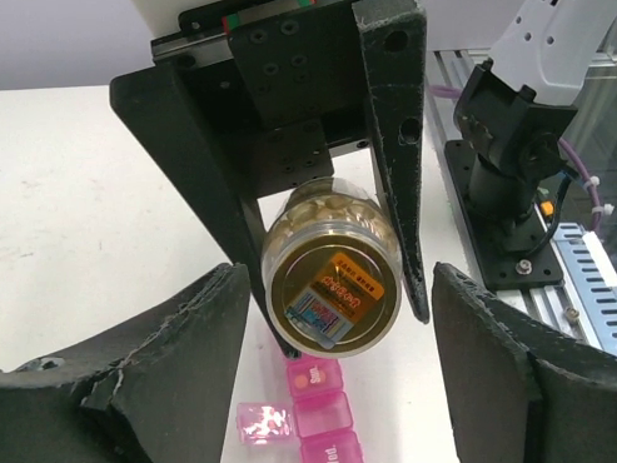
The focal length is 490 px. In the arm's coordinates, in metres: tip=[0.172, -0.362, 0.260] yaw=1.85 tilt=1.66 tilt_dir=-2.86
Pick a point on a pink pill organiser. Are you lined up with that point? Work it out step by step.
Pink pill organiser: at (318, 418)
Where the gripper would land, going straight down: (337, 275)
Error right in the image ≈ -0.023 m
Error up in the image ≈ 0.045 m, after correcting for the viewing angle (in raw pixels, the point is below the landing spot)
Image right, in the arm's axes = (cos(yaw), sin(yaw)) = (cos(1.85), sin(1.85)) = (-0.276, 0.961)
Image up, in the arm's axes = (-sin(yaw), cos(yaw)) = (-0.961, -0.276)
Move = error right · image right + error up · image up = -0.023 · (-0.276, 0.961) + 0.045 · (-0.961, -0.276) = (-0.037, -0.035) m
Goal = tip + move = (0.172, -0.362) + (-0.037, -0.035) = (0.135, -0.397) m
Length of the move = √((-0.037)² + (-0.035)²) = 0.051 m
Lined up (within 0.02 m)? 0.051 ≥ 0.02, so no
